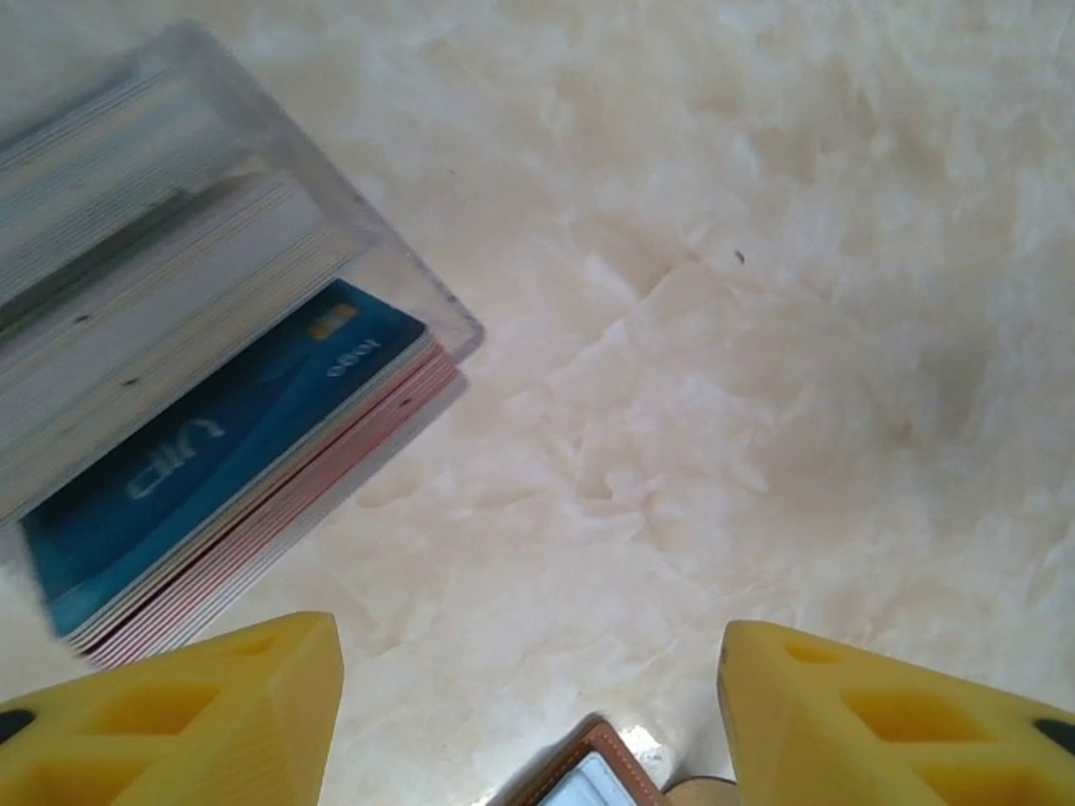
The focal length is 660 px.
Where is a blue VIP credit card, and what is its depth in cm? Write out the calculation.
Pixel: (140, 502)
Endpoints: (40, 582), (380, 302)
Span in the image = √((380 − 40)² + (582 − 302)²) = 440 px
Actual span ≈ 8.4 cm
Distance = focal length × actual span ÷ span in the image = 660 × 8.4 ÷ 440 = 12.6 cm
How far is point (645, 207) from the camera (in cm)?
24.8
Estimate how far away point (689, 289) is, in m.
0.253
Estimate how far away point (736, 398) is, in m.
0.258
